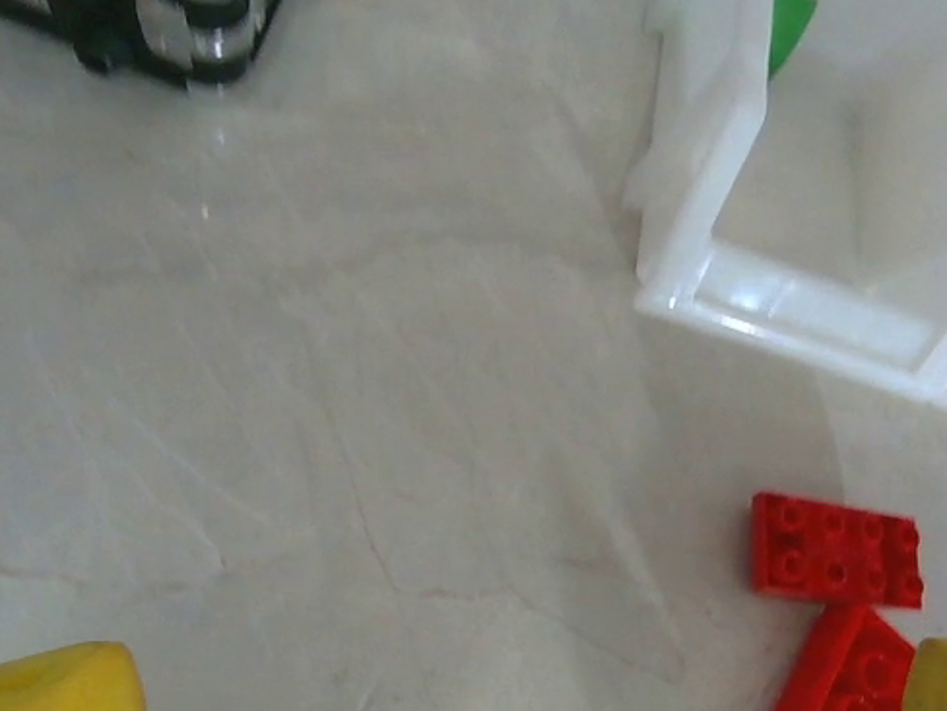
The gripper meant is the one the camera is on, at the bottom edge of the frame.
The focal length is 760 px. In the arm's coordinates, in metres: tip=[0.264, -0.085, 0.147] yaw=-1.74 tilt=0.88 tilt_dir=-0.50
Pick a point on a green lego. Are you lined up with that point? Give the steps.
Green lego: pixel (794, 2)
Spot straight below the gripper: (343, 683)
Error right in the image ≈ 0.154 m
Error up in the image ≈ 0.255 m
Image right, in the arm's axes = (cos(yaw), sin(yaw)) = (cos(-1.74), sin(-1.74)) = (-0.168, -0.986)
Image up, in the arm's axes = (-sin(yaw), cos(yaw)) = (0.986, -0.168)
Move = error right × image right + error up × image up = 0.154 × (-0.168, -0.986) + 0.255 × (0.986, -0.168) = (0.226, -0.195) m
New position = tip + move = (0.264, -0.085) + (0.226, -0.195) = (0.490, -0.280) m
Distance to move = √(0.226² + (-0.195)²) = 0.298 m
Lined up (within 0.02 m)? 0.298 ≥ 0.02, so no
